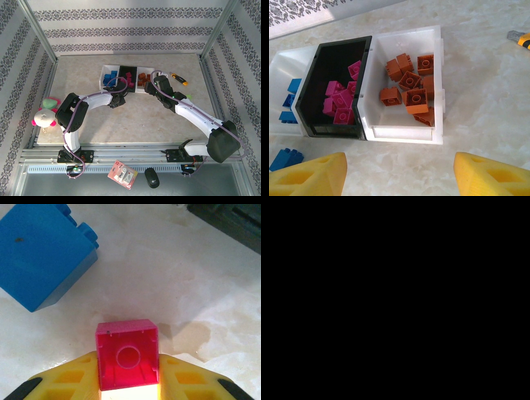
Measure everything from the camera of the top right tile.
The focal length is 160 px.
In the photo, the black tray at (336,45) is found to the left of the gripper.
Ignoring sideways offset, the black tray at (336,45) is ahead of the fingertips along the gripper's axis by 10.2 in.
